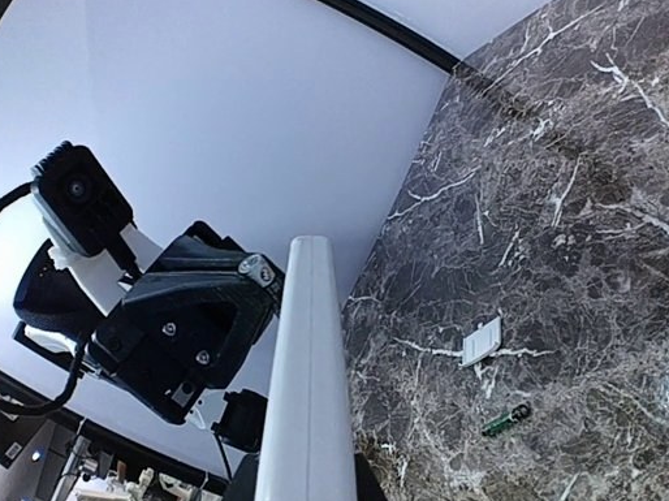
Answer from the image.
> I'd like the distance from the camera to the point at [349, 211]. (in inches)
Roughly 33.5 in
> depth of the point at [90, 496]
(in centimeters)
Roughly 113.6 cm
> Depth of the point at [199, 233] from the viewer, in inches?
Roughly 9.8 in
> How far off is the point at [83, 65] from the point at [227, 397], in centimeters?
Roughly 68.7 cm
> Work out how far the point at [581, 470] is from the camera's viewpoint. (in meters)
Roughly 0.219 m
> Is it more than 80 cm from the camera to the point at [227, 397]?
No
